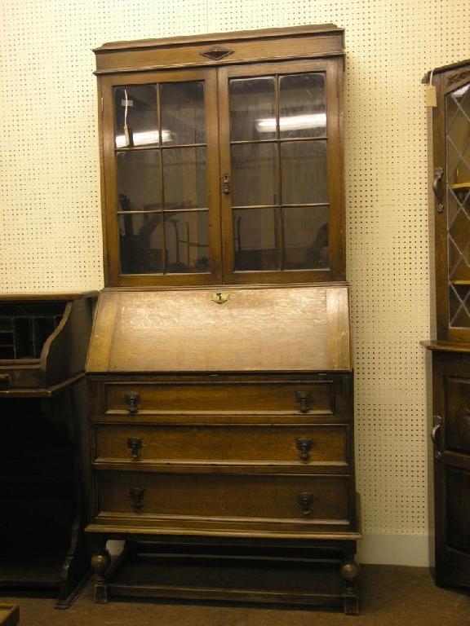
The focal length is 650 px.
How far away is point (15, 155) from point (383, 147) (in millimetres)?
1887

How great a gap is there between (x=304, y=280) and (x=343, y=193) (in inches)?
16.2

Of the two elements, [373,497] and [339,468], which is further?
[373,497]

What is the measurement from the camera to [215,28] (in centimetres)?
323

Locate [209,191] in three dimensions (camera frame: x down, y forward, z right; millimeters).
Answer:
(-544, 2916, -115)

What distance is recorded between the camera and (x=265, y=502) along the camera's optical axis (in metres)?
2.72

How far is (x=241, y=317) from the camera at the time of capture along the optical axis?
2.84 m

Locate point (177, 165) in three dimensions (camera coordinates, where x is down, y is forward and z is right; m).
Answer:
(-0.66, 2.95, -0.26)

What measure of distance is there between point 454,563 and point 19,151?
2921 millimetres

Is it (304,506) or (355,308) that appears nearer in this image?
(304,506)

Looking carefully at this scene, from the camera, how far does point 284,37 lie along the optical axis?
2.81m

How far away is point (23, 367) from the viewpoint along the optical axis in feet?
9.02

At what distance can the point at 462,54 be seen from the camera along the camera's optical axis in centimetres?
308

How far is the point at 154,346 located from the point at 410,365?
1276 millimetres

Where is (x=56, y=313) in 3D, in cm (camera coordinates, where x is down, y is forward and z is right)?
(0, 313, -85)

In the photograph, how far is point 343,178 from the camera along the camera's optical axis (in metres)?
2.84

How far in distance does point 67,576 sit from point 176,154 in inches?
77.1

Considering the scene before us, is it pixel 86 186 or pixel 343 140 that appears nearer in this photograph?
pixel 343 140

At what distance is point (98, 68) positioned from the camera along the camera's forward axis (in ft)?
9.68

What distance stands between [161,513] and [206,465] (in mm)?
296

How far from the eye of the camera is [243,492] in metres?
2.73
